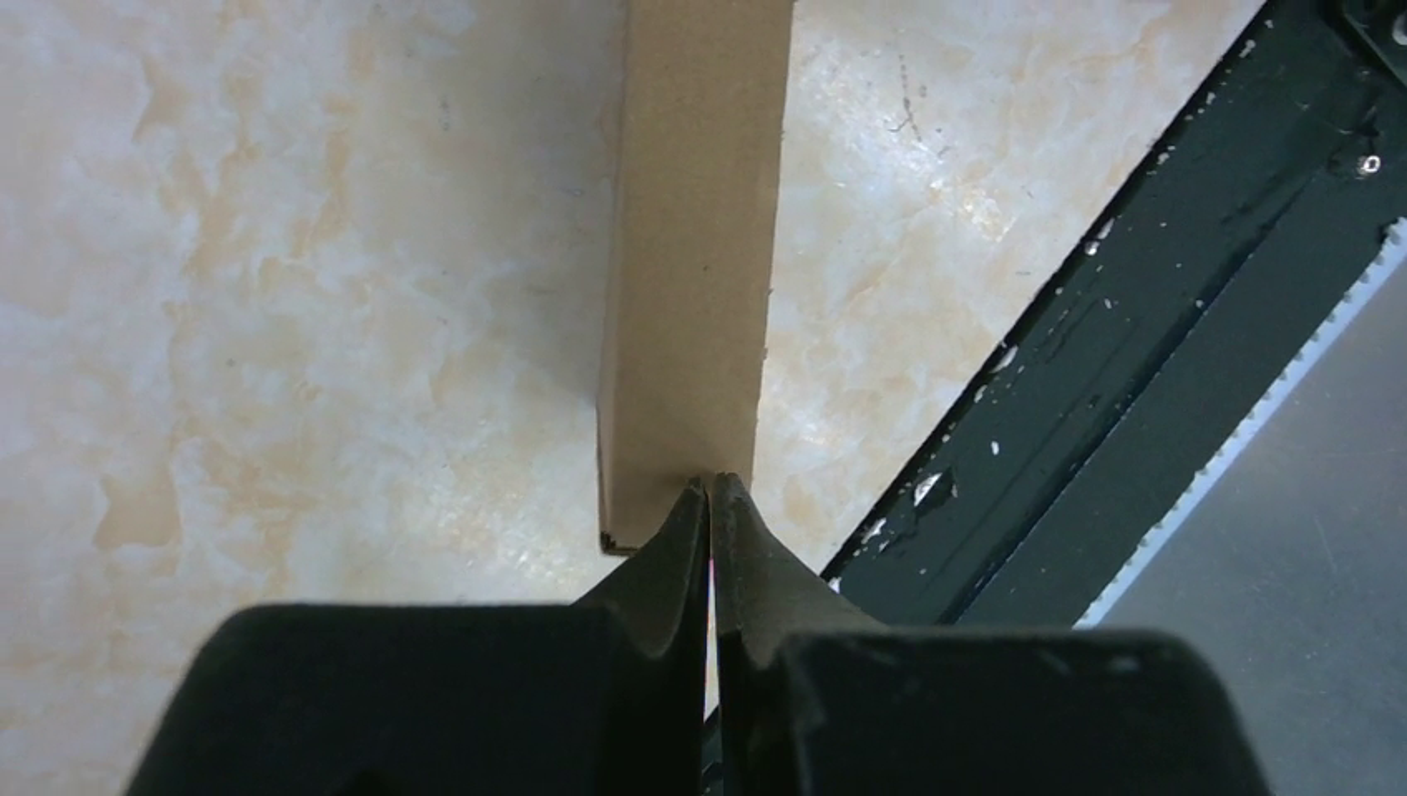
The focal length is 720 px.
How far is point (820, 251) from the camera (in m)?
0.285
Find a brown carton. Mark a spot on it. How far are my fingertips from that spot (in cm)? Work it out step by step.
Where the fingertips would meet: at (715, 491), depth ≈ 14.9 cm
Brown carton: at (705, 45), depth ≈ 13.4 cm
Forward = object depth − fingertip depth = 13.4 − 14.9 = -1.5 cm
Right of the fingertips ≈ -0.2 cm
Down from the fingertips ≈ -8.6 cm
Straight-line distance = √(forward² + right² + down²) = √((-1.5)² + (-0.2)² + (-8.6)²) = 8.7 cm
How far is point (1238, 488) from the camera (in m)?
0.338
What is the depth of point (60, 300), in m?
0.246
